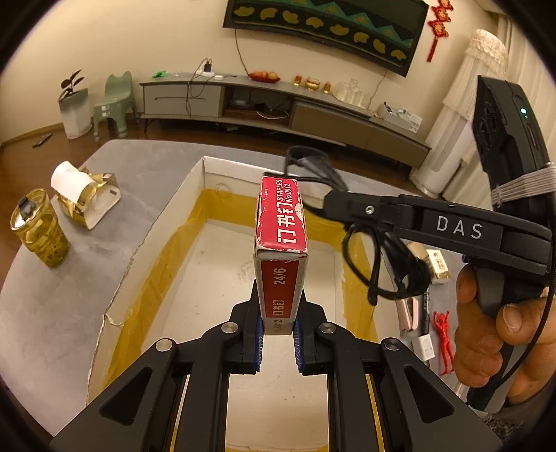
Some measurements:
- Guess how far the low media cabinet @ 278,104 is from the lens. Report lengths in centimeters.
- 146.8 centimeters or so.
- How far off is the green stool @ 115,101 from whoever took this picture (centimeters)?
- Its depth is about 106.3 centimeters.
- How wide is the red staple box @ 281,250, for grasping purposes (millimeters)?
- About 15 millimeters across.
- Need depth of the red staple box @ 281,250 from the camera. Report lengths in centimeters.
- Somewhere near 5.8 centimeters.
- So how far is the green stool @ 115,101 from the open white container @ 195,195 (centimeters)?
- It comes to 167.7 centimeters.
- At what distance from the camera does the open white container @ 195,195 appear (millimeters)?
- 247 millimeters, roughly.
